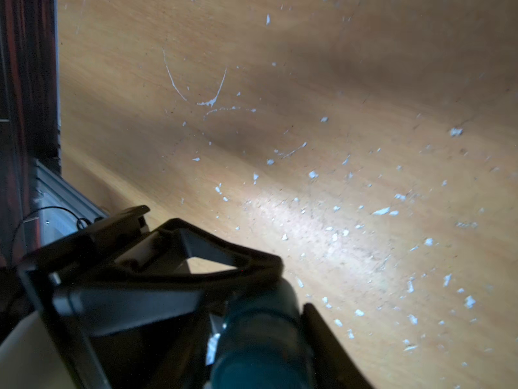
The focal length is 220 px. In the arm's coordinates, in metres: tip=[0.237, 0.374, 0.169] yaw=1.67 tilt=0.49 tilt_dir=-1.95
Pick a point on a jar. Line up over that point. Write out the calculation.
Jar: pixel (258, 339)
Going straight down, the gripper lands at: (315, 208)
Gap right in the picture ≈ 0.012 m (measured parallel to the ground, though from here the point appears left of the landing spot)
Gap up in the picture ≈ 0.014 m (measured parallel to the ground, though from here the point appears below the landing spot)
Picture right, in the arm's axes = (cos(yaw), sin(yaw)) = (cos(1.67), sin(1.67)) = (-0.099, 0.995)
Picture up, in the arm's axes = (-sin(yaw), cos(yaw)) = (-0.995, -0.099)
Move = gap right × picture right + gap up × picture up = 0.012 × (-0.099, 0.995) + 0.014 × (-0.995, -0.099) = (-0.015, 0.011) m
Target = tip + move = (0.237, 0.374) + (-0.015, 0.011) = (0.222, 0.385) m
Length of the move = √((-0.015)² + 0.011²) = 0.019 m
Lined up already (within 0.02 m)? 0.019 < 0.02, so yes
